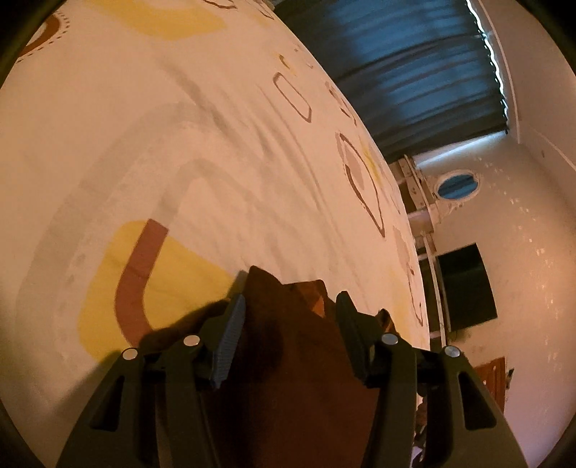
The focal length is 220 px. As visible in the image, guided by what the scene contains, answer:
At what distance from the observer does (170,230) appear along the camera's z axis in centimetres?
10.8

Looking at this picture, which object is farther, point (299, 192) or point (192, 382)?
point (299, 192)

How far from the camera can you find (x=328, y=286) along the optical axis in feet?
0.737

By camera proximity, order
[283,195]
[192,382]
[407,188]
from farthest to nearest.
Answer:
[407,188], [283,195], [192,382]

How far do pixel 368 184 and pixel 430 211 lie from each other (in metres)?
2.284

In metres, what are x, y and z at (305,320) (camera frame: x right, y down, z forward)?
(0.011, 0.059, 0.158)

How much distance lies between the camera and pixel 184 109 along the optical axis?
0.135 m

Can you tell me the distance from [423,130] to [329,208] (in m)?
3.358

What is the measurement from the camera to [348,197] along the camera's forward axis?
37.2 centimetres

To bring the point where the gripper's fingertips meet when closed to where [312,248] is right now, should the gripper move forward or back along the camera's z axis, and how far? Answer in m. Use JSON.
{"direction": "forward", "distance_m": 0.091}

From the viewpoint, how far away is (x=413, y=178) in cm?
253.4

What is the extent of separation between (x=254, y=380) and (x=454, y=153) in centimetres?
402.3

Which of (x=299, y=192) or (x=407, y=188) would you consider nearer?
(x=299, y=192)

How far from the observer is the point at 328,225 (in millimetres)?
268

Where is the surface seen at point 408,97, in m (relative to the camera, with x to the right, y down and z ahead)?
(1.585, -1.934, 2.176)

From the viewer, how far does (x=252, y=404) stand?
0.099 metres

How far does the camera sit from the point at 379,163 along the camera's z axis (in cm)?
105.8

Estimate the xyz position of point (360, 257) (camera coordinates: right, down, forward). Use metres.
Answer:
(0.108, 0.025, 0.327)

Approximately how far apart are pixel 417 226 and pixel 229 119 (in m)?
2.724

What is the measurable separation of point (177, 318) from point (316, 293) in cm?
12.2

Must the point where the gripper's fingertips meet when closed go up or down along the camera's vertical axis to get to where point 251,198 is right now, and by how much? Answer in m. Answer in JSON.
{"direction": "up", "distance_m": 0.069}

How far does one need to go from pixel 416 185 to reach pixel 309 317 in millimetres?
2907

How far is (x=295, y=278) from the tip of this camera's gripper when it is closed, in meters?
0.054

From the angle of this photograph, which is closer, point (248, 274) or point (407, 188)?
point (248, 274)

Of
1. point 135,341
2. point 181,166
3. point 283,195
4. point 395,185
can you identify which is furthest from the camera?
point 395,185

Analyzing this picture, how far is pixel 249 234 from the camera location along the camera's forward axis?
157 mm

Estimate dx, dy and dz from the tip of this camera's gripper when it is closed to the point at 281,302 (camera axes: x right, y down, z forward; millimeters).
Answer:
(-5, 7, 17)
